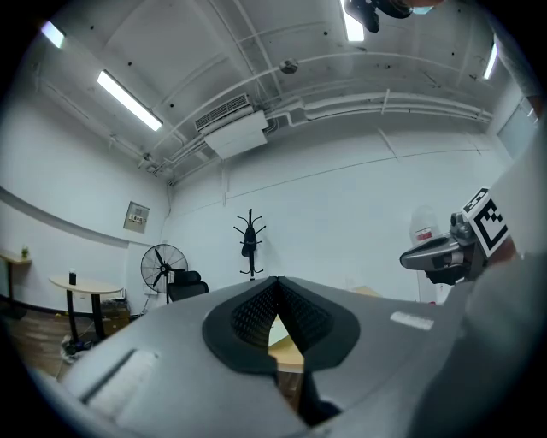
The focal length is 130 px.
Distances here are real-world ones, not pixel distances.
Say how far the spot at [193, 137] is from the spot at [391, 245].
Estimated: 328.1 cm.
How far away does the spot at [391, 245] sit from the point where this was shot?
Around 104.9 cm.
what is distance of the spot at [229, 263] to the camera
Somewhere near 158.2 cm.
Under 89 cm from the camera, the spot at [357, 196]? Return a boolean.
false
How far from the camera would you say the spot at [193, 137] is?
The depth is 187.6 cm.
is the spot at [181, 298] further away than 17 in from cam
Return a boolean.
true
